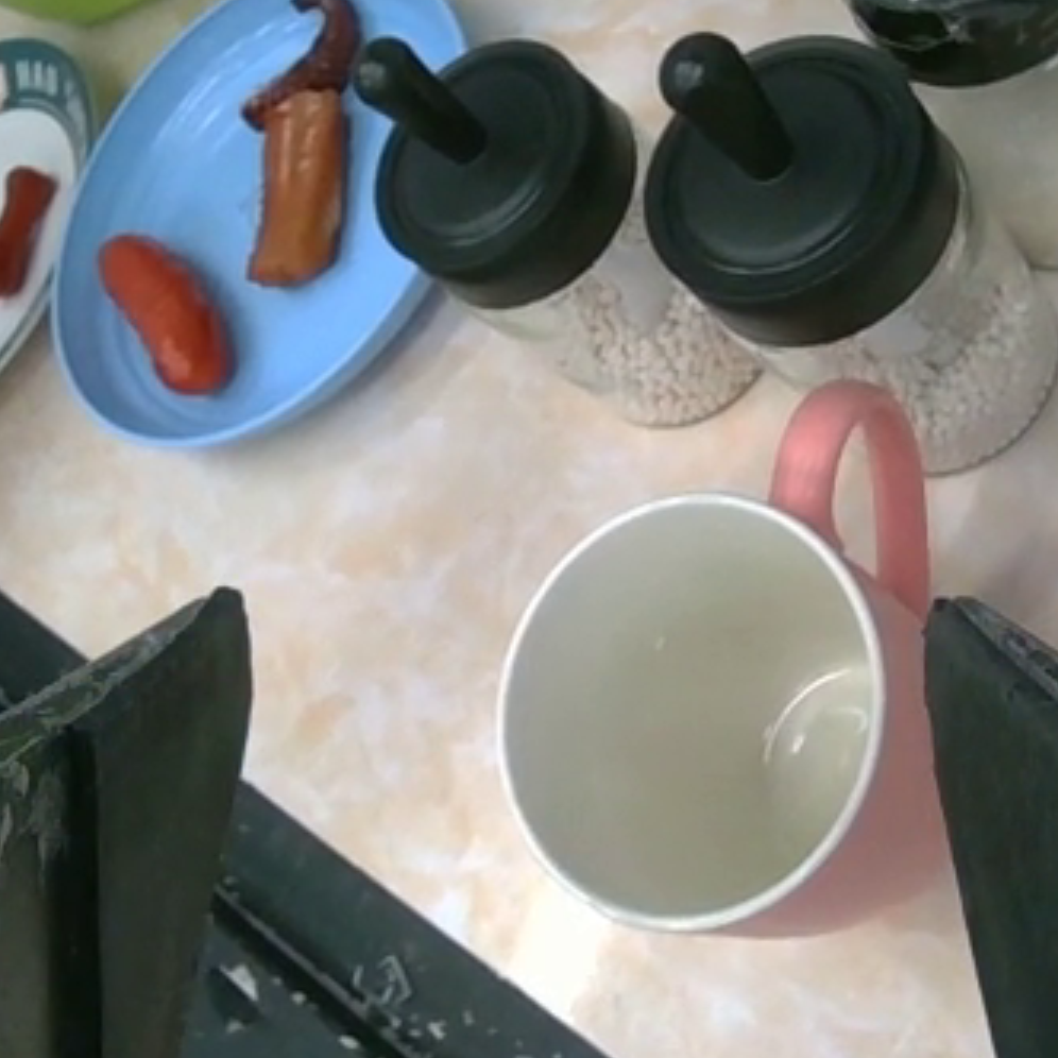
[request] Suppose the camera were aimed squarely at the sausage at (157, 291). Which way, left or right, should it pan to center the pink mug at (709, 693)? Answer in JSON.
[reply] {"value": "right"}
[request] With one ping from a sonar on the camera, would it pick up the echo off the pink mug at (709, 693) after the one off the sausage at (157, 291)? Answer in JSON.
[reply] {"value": "no"}
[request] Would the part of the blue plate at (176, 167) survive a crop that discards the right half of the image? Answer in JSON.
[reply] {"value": "yes"}
